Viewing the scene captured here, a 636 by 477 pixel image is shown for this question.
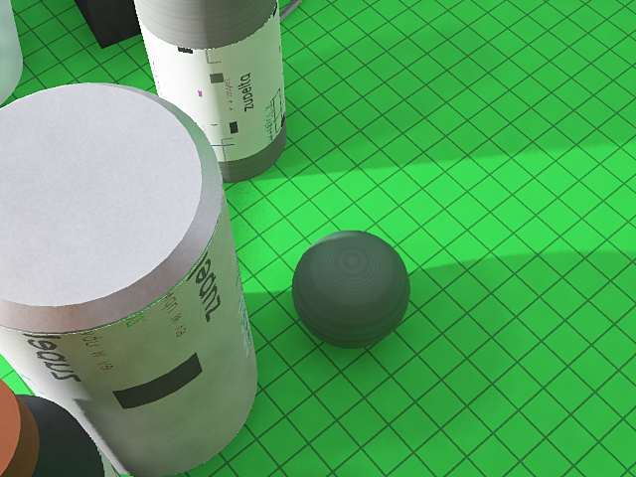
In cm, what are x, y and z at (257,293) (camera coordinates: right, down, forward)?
(-2.2, 2.0, 31.2)

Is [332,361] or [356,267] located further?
[332,361]

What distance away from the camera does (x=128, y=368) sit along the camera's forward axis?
7.81 inches

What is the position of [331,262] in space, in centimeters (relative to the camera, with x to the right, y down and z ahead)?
(0.4, 0.8, 27.4)

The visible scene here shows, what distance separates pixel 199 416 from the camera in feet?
0.801

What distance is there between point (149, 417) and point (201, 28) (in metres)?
0.117

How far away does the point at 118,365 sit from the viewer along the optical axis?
0.641 feet

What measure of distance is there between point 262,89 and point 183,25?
45mm

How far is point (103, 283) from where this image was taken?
0.178 metres

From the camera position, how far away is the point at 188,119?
0.663ft

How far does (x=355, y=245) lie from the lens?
277mm

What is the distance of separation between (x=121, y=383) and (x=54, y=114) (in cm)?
6.5

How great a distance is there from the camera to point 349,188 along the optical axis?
33.5cm

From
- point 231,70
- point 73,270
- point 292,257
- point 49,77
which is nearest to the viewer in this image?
point 73,270

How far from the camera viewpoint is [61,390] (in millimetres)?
208

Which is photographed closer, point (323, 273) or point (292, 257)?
point (323, 273)

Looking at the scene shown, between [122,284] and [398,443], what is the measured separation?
0.455ft
